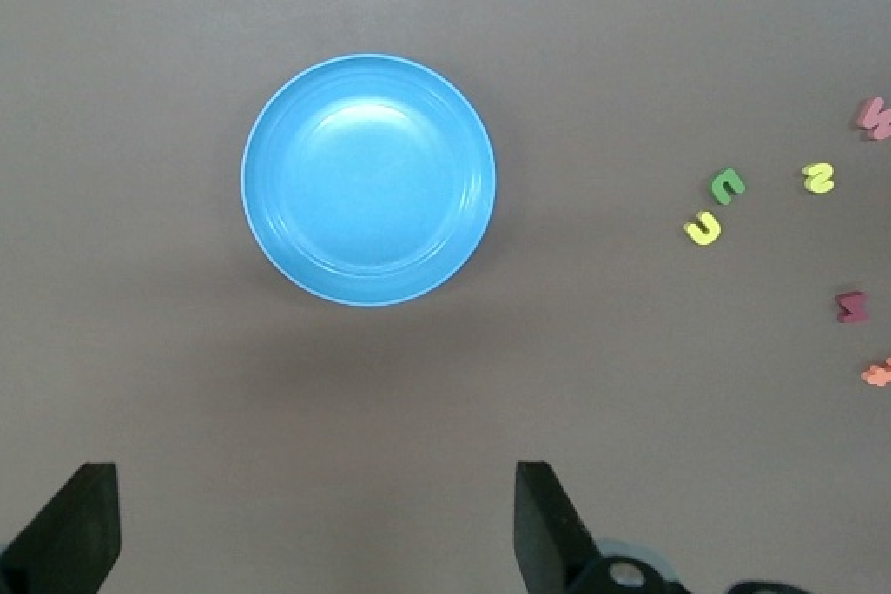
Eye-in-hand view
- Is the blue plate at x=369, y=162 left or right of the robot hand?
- Right
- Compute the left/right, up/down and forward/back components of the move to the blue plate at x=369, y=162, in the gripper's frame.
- Right: 0.6 inches / up: 3.0 inches / forward: 15.0 inches
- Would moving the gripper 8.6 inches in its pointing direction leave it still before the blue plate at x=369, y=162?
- Yes
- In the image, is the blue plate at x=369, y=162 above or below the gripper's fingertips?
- Above
